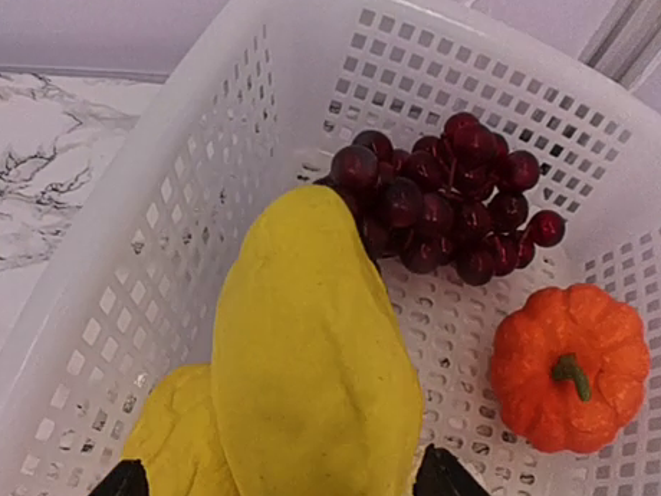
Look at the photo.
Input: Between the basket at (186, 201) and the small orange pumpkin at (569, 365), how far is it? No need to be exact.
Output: 16 centimeters.
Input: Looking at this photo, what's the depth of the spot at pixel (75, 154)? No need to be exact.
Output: 25 centimeters.
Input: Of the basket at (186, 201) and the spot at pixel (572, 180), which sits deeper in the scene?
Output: The spot at pixel (572, 180).
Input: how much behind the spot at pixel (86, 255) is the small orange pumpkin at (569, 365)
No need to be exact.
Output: 7 centimeters.
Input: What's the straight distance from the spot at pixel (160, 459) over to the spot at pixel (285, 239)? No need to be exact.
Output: 8 centimeters.
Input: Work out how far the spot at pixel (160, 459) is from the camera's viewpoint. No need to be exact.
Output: 14 centimeters.
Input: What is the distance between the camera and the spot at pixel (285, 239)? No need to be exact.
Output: 14 centimeters.
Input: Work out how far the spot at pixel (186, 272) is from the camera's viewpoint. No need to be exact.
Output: 18 centimeters.
